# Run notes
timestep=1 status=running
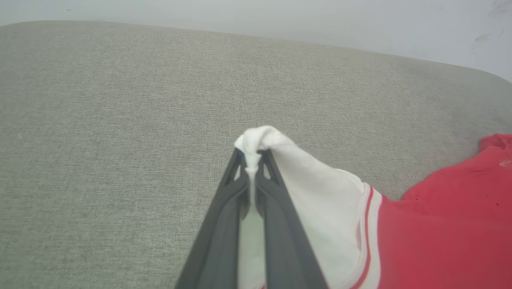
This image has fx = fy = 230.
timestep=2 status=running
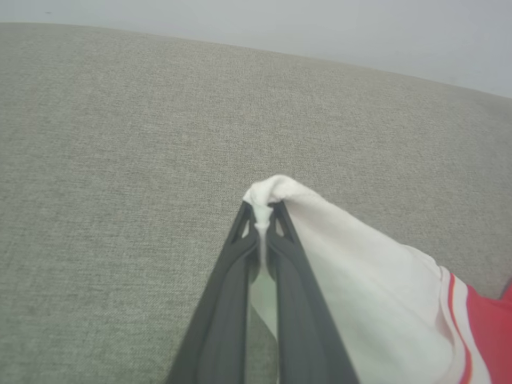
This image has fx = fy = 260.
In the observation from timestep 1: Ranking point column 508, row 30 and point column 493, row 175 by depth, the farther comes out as point column 508, row 30.
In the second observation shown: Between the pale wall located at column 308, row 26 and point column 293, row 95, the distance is 12 inches.
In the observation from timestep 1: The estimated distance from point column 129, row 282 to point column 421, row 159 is 12 inches.
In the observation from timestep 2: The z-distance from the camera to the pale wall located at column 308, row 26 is 19 inches.
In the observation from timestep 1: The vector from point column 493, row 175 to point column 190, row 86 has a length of 14 inches.
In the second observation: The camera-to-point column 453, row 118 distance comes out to 11 inches.
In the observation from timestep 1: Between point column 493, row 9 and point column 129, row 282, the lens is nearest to point column 129, row 282.
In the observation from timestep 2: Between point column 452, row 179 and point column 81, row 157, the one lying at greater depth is point column 452, row 179.
